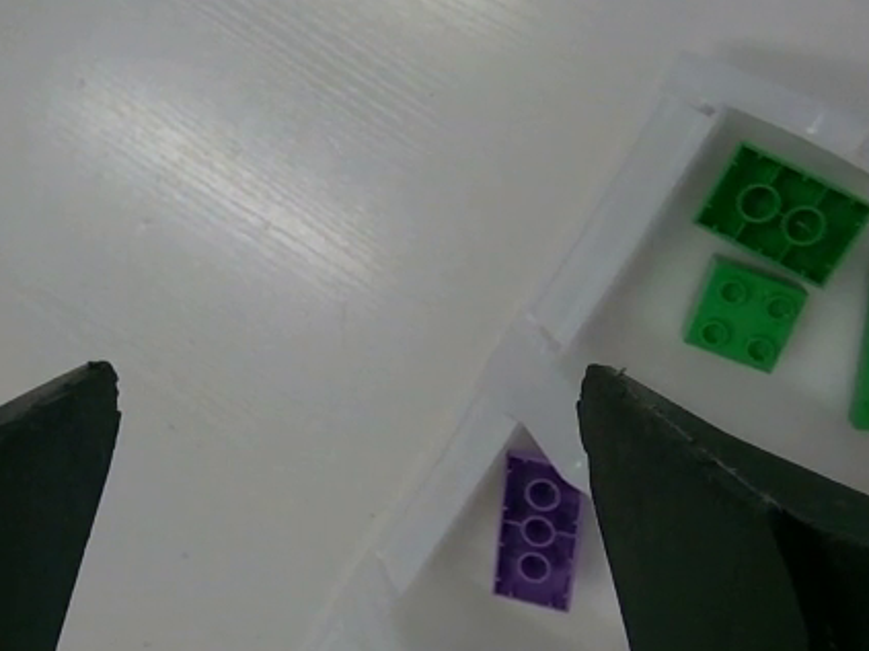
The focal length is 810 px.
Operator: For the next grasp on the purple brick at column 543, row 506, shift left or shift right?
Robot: Pretty sure it's right.
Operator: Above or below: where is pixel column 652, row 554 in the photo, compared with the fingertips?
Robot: Pixel column 652, row 554 appears below the fingertips in the photo.
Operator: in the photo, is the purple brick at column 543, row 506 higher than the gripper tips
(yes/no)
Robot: No.
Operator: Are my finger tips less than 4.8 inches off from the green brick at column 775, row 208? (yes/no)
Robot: No.
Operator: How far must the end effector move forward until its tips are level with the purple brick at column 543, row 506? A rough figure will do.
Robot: Close to 2 inches.
